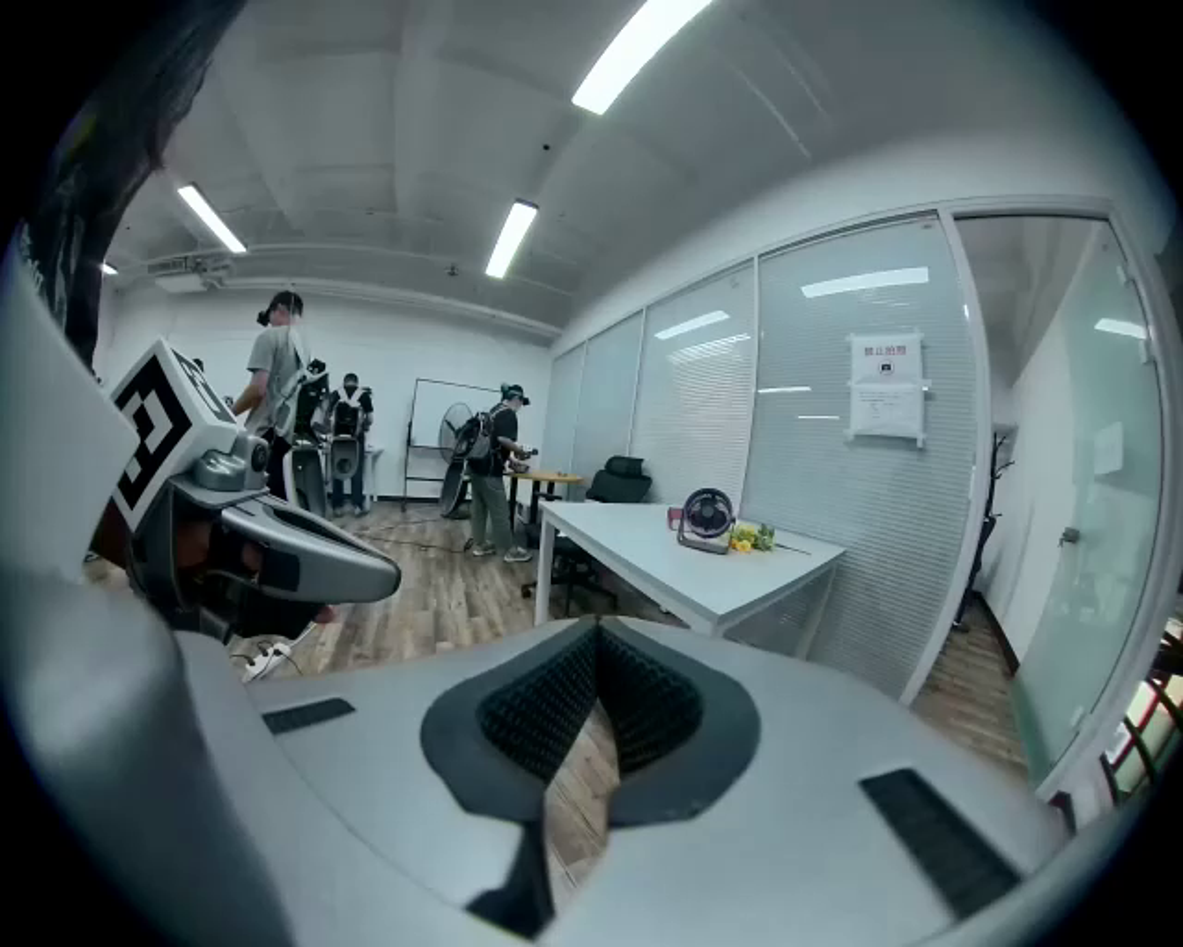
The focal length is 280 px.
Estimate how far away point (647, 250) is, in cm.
230.1
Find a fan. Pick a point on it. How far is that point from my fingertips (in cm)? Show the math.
Where the fingertips would meet: pixel (579, 613), depth: about 10.7 cm
Fan: pixel (708, 518), depth: about 83.9 cm
Ahead = object depth - fingertip depth = 83.9 - 10.7 = 73.2 cm
Right of the fingertips: about 35.6 cm
Down from the fingertips: about 6.3 cm
Distance = sqrt(ahead^2 + right^2 + down^2) = sqrt(73.2^2 + 35.6^2 + 6.3^2) = 81.6 cm
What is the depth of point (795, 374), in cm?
124.0
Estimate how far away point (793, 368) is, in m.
1.249
